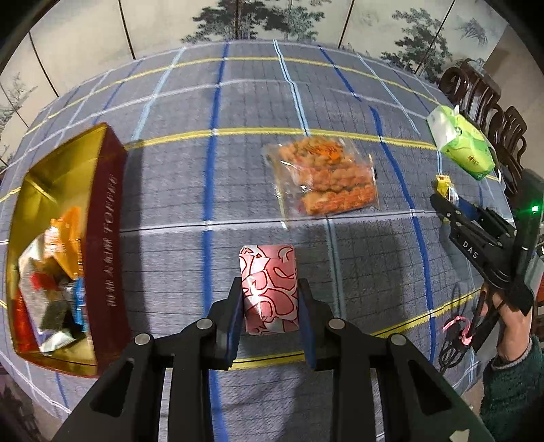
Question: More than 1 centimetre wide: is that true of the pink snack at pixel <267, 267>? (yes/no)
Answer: yes

